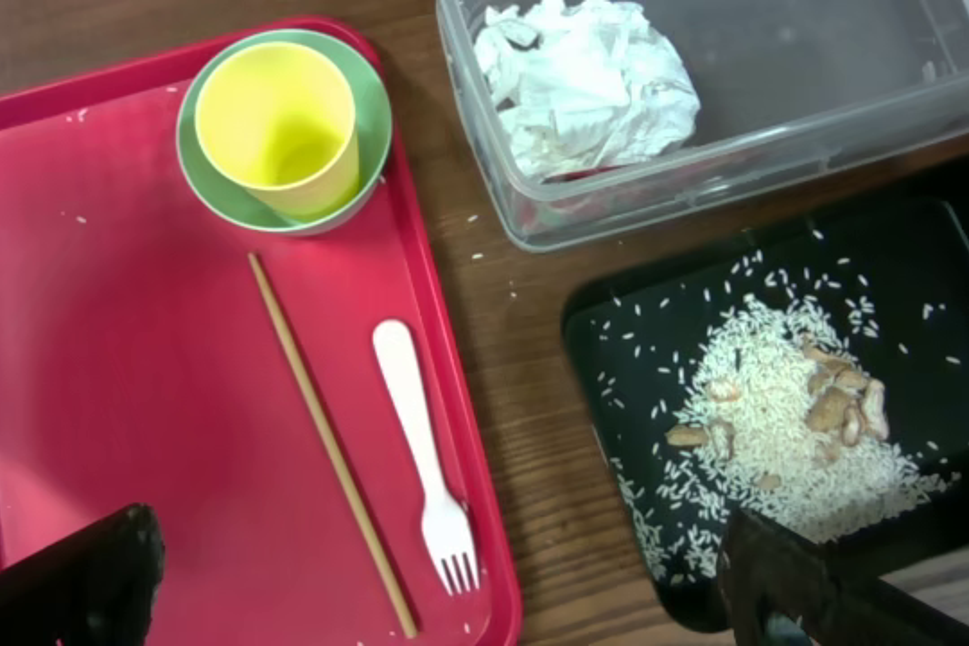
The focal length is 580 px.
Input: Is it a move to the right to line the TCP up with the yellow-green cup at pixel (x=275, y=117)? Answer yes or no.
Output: No.
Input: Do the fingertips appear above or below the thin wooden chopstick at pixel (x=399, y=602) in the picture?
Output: In the picture, the fingertips are above the thin wooden chopstick at pixel (x=399, y=602).
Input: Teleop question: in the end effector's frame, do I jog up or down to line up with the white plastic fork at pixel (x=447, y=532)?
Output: In the gripper frame, the vertical direction toward the white plastic fork at pixel (x=447, y=532) is down.
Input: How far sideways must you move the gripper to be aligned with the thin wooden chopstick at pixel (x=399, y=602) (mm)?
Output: Roughly 23 millimetres to the left.
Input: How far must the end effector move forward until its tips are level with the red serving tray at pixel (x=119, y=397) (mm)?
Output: Approx. 223 millimetres.
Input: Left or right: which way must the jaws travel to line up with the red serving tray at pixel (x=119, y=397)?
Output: For the red serving tray at pixel (x=119, y=397), it's left.
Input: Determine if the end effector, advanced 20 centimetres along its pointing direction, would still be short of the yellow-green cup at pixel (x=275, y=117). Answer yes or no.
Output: Yes.
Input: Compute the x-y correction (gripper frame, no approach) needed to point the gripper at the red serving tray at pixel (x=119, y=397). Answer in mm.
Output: To center the red serving tray at pixel (x=119, y=397) on the tool axis, the gripper moves 193 millimetres to the left and 114 millimetres down.
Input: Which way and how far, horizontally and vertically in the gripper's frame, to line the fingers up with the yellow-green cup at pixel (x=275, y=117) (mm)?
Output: Aligning the claw with the yellow-green cup at pixel (x=275, y=117) in the gripper frame takes 91 millimetres to the left and 41 millimetres up.
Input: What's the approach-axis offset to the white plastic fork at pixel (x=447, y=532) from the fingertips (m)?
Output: Roughly 0.17 metres.
